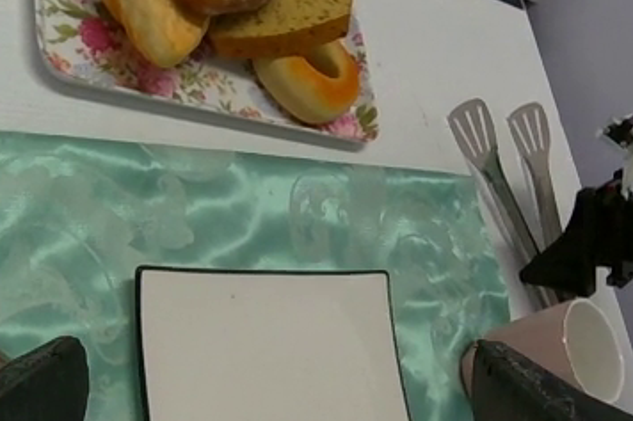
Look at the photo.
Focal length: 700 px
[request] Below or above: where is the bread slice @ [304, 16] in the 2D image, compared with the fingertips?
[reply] In the 2D image, the bread slice @ [304, 16] is above the fingertips.
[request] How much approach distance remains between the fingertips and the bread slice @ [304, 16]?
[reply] About 38.6 cm along the axis.
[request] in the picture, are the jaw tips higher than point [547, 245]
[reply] No.
